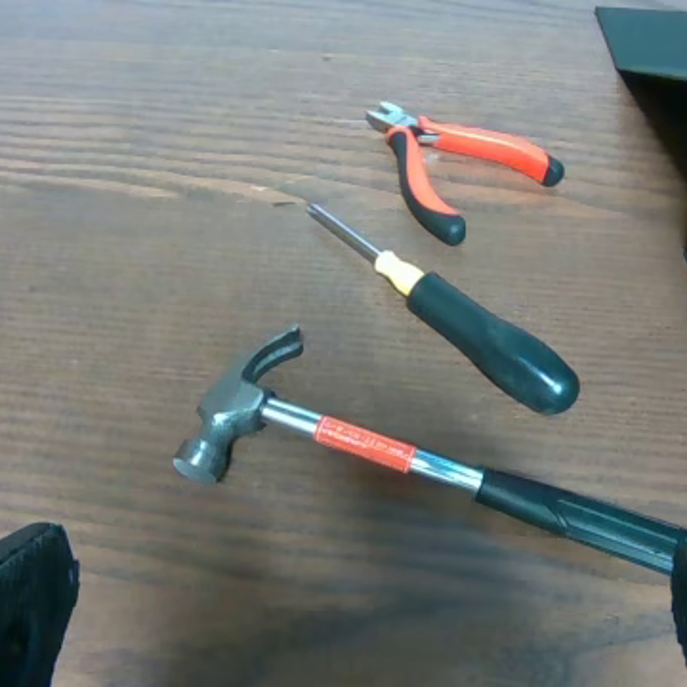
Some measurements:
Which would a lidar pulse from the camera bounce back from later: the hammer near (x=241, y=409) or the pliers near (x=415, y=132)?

The pliers.

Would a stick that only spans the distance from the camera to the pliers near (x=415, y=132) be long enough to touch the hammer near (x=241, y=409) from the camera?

Yes.

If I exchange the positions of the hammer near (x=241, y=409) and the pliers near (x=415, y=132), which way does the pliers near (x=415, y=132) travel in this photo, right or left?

Left.

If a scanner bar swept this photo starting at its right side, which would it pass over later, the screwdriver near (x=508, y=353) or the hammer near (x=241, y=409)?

The hammer.

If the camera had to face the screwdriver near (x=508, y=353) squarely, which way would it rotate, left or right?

Right.

